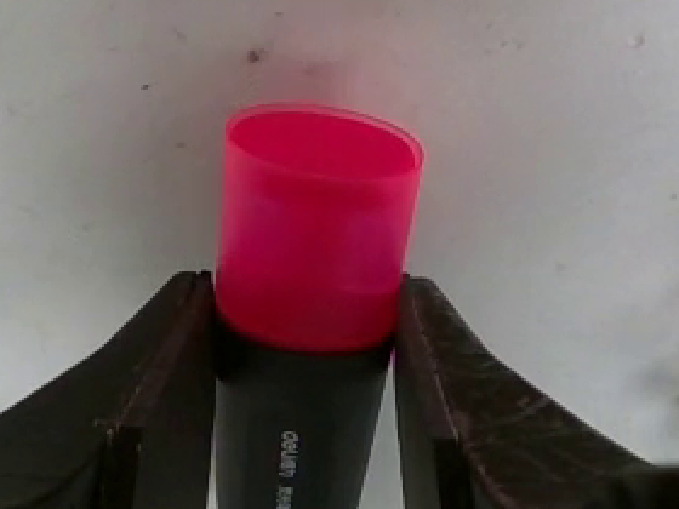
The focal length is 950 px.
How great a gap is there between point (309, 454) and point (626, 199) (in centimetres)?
6.2

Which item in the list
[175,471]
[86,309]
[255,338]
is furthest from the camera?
[86,309]

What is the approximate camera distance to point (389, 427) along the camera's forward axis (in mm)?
87

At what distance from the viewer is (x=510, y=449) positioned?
0.080 metres

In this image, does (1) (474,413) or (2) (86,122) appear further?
(2) (86,122)

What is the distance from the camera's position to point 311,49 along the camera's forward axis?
13.4 centimetres

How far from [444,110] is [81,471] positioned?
0.082 m

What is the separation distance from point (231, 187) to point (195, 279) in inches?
0.71

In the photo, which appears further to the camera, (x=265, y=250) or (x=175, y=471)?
(x=265, y=250)

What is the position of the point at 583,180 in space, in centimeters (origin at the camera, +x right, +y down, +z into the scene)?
(3.7, -1.1, 14.5)

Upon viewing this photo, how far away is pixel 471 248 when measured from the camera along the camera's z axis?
0.507 ft

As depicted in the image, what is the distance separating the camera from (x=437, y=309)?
13.1cm

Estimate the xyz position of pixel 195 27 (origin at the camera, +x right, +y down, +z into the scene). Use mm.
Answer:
(-20, -32, 133)

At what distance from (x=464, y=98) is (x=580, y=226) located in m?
0.030

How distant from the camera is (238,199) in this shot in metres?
0.127

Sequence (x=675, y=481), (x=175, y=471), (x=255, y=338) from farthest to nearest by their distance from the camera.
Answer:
1. (x=255, y=338)
2. (x=175, y=471)
3. (x=675, y=481)

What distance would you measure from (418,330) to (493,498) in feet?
0.290

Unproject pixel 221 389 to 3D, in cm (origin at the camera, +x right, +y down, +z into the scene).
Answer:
(-1.2, 1.3, 9.7)

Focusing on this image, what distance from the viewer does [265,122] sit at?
0.129m

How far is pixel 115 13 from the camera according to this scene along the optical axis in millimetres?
133

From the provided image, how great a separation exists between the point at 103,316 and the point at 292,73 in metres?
0.061

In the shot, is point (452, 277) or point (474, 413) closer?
point (474, 413)

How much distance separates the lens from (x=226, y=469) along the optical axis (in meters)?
0.076
